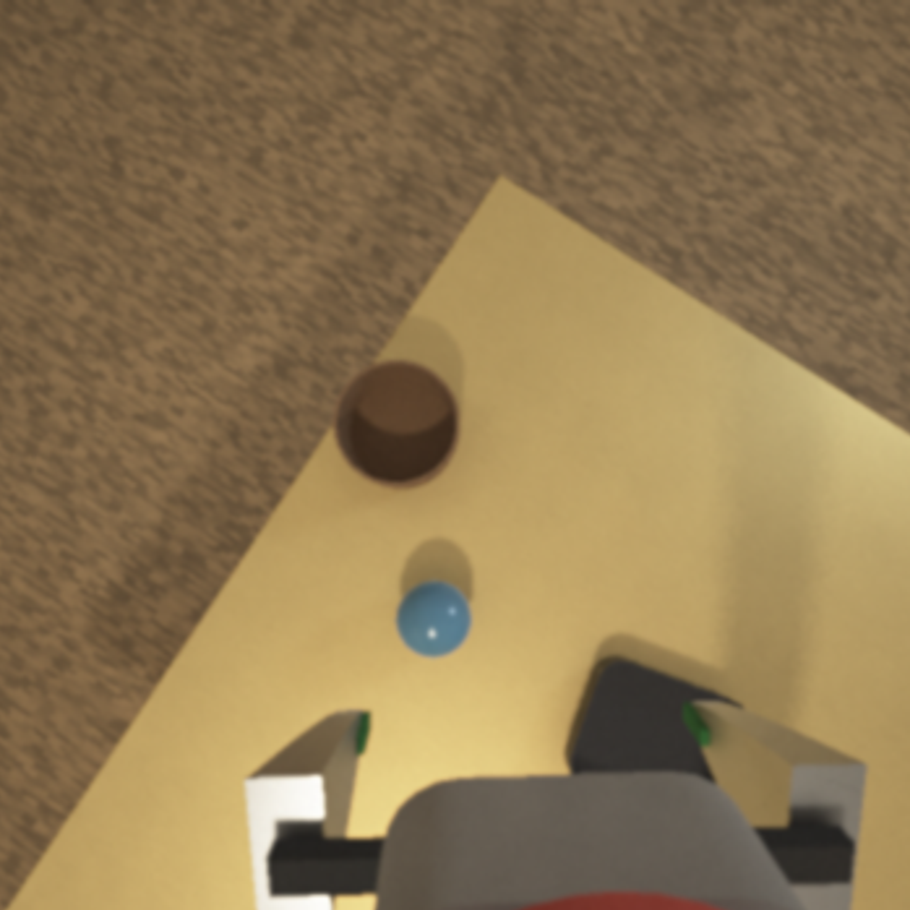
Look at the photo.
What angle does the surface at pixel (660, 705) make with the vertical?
90°.
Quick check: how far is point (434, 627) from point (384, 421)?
19.8 centimetres.
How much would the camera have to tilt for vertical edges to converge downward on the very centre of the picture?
8°.
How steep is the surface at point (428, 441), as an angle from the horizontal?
0°.
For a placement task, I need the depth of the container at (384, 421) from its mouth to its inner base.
5.6 centimetres.
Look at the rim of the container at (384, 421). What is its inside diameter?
10.2 centimetres.
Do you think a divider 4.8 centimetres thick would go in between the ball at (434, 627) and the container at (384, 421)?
Yes.
